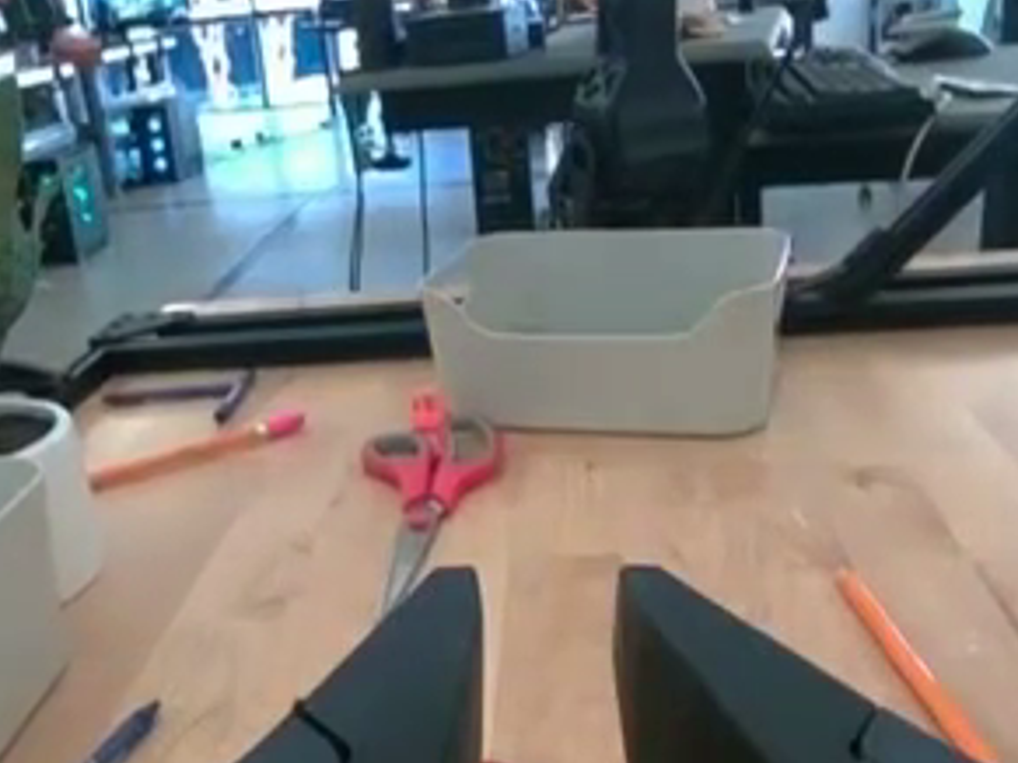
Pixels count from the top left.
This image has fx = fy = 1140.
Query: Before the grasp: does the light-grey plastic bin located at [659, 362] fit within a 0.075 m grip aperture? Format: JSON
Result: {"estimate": false}
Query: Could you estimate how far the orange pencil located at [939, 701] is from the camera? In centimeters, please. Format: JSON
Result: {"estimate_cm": 36.8}
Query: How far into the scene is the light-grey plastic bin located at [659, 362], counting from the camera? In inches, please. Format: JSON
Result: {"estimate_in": 22.3}
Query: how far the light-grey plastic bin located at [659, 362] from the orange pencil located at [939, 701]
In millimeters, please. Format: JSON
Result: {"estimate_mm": 239}
